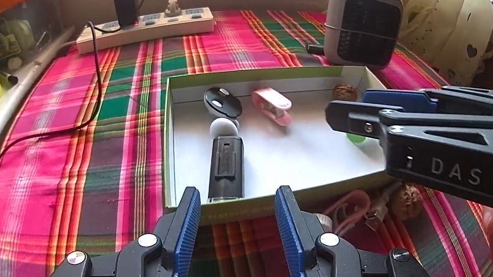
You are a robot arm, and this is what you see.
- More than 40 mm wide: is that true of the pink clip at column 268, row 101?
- no
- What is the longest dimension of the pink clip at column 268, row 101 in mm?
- I make the pink clip at column 268, row 101 about 45 mm.
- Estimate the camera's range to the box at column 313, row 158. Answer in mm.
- 213 mm, roughly.
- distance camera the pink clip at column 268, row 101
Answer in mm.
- 230 mm from the camera.
